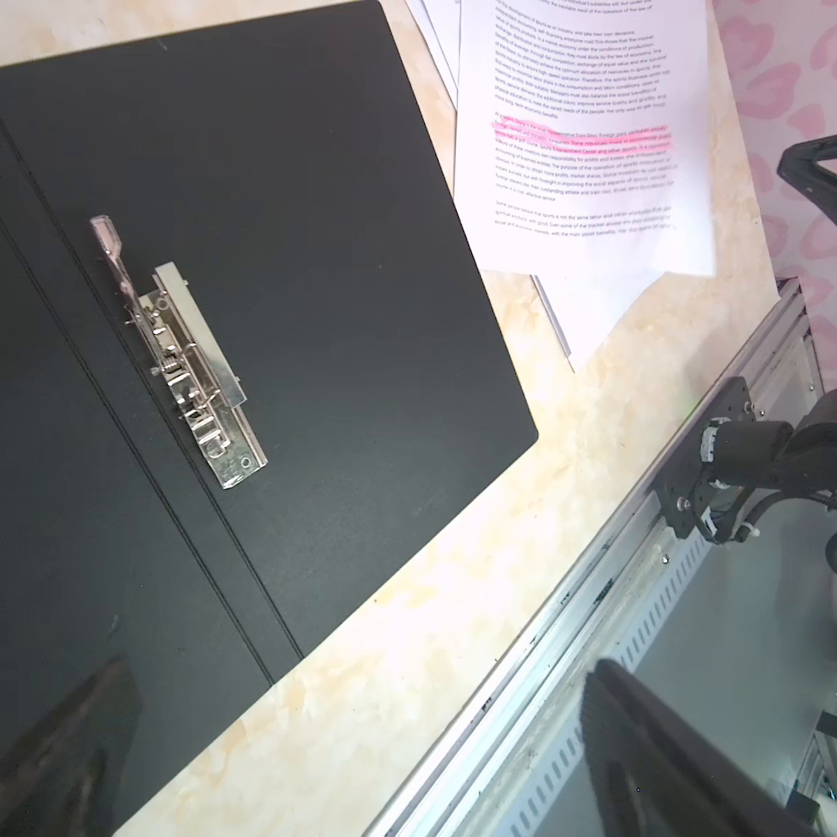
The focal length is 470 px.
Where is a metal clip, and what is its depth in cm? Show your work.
Location: (168, 321)
Edges: (152, 357), (207, 327)
Size in the image = √((207 - 152)² + (357 - 327)²) = 63 px
True size ≈ 3.1 cm
Distance from the camera = focal length × true size / size in the image = 470 × 3.1 / 63 = 23.1 cm
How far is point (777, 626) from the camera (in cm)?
57.8
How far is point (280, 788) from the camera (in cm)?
26.7
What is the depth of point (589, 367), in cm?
40.7
